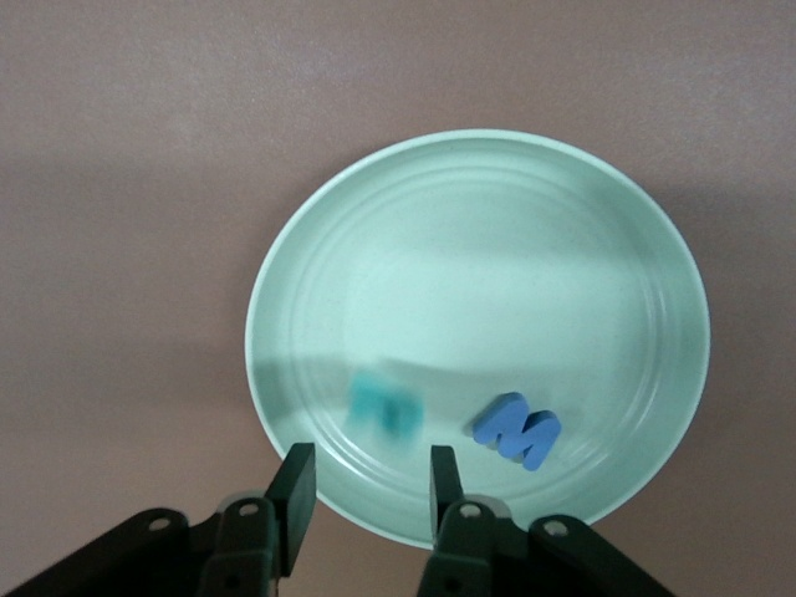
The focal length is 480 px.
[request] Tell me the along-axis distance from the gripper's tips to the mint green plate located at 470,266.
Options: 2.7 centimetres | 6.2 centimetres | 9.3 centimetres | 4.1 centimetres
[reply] 6.2 centimetres
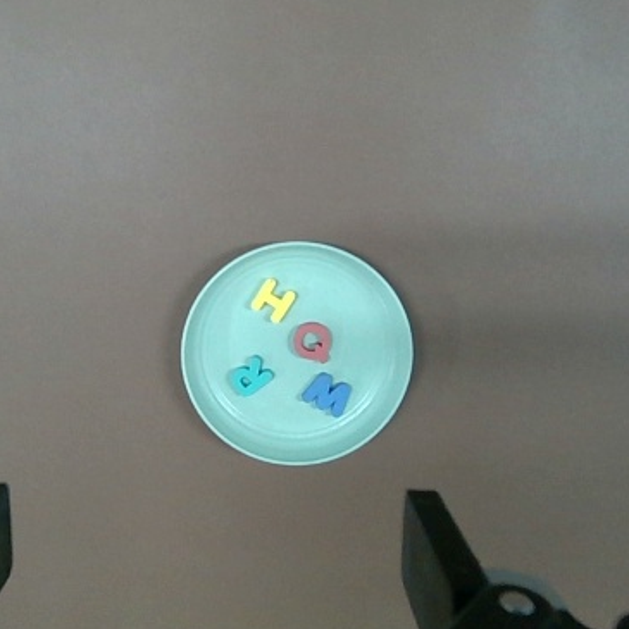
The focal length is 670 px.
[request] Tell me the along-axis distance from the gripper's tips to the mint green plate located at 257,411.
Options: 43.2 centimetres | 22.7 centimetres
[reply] 43.2 centimetres
